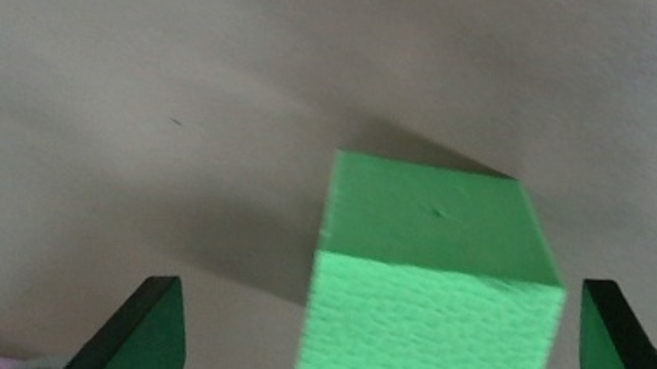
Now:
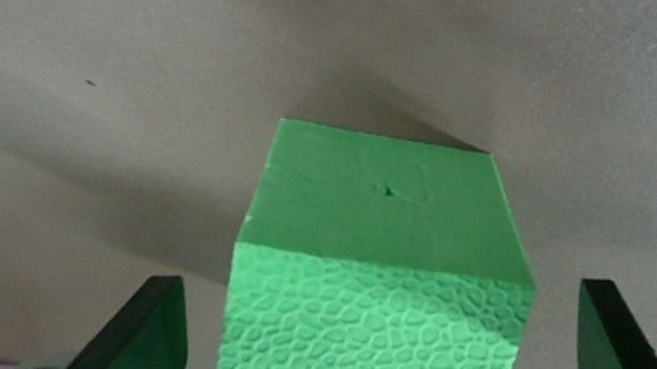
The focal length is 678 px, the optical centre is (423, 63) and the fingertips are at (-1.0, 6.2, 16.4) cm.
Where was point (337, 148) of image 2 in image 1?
[389, 176]
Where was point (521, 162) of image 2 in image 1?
[547, 188]
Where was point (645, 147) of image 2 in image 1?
[655, 173]
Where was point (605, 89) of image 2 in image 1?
[617, 123]
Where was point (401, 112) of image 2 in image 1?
[441, 145]
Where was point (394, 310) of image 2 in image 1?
[446, 308]
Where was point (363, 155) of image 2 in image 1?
[412, 182]
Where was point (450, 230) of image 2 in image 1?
[490, 244]
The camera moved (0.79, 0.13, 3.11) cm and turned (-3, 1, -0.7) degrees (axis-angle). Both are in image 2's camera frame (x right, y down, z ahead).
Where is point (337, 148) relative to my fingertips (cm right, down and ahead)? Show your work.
Match in image 1: (389, 176)
Lens distortion: small
With the camera's turn undone = (389, 176) rotated by (3, -1, 0.7) degrees = (376, 139)
Shift in x = 376 - 337 = 39 px
Pixels from centre = 376 - 423 = -47 px
Depth = (focal length * move right - pixels from centre * move ahead) / shift = (678 * 0.79 - (-47) * 3.11) / 39 = (535.62 - (-146.17)) / 39 = 681.79 / 39 = 17.5 cm
Right of the camera = (x - centre x) * depth / focal length = (337 - 423) * 17.5 / 678 = -2.2 cm
Down from the camera = (y - centre y) * depth / focal length = (148 - 63) * 17.5 / 678 = 2.2 cm
Offset = (right, down, depth) - fingertips = (-2.2, 2.2, 17.5) - (-1.0, 6.2, 16.4) = (-1.2, -4.0, 1.1) cm
Between the fingers? no
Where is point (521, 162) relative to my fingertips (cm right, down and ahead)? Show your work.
Match in image 1: (547, 188)
Lens distortion: small, but the point shifts too little to triangulate reliably
Depth: about 19.6 cm
Right of the camera = (x - centre x) * depth / focal length = (521 - 423) * 19.6 / 678 = 2.8 cm
Down from the camera = (y - centre y) * depth / focal length = (162 - 63) * 19.6 / 678 = 2.9 cm
Offset = (right, down, depth) - fingertips = (2.8, 2.9, 19.6) - (-1.0, 6.2, 16.4) = (3.8, -3.3, 3.2) cm
Between the fingers? no
